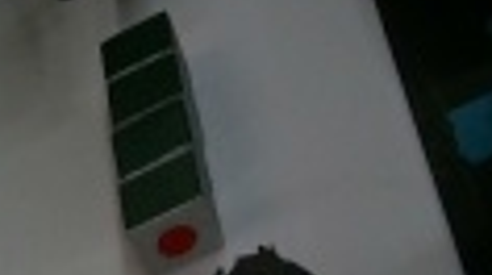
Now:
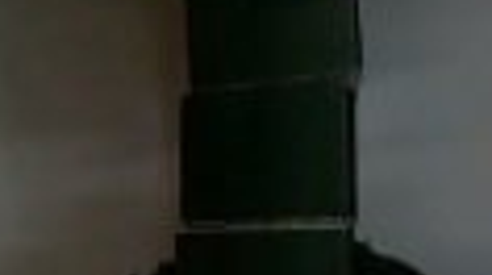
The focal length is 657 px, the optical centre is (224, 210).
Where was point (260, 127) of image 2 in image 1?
[151, 112]
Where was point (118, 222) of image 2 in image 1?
[104, 206]
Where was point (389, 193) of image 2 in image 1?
[230, 160]
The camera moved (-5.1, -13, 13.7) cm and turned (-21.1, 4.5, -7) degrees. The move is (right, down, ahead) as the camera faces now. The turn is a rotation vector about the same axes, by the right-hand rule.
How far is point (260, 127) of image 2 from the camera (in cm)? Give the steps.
In image 1: (151, 112)
Lens distortion: small, but non-square pixels can throw off triangulation
Estimated depth ~ 12.4 cm
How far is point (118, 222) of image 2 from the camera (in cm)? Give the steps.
In image 1: (104, 206)
Lens distortion: small
Without the rotation = (104, 206) rotated by (21.1, -4.5, 7) degrees = (55, -70)
Shift in y = -70 - 222 = -292 px
Pixels from centre = -70 - 210 = -280 px
Depth = (focal length * move down - pixels from centre * move ahead) / shift = (657 * (-13) - (-280) * 13.7) / (-292) = (-8541 - (-3836)) / (-292) = -4705 / (-292) = 16.1 cm
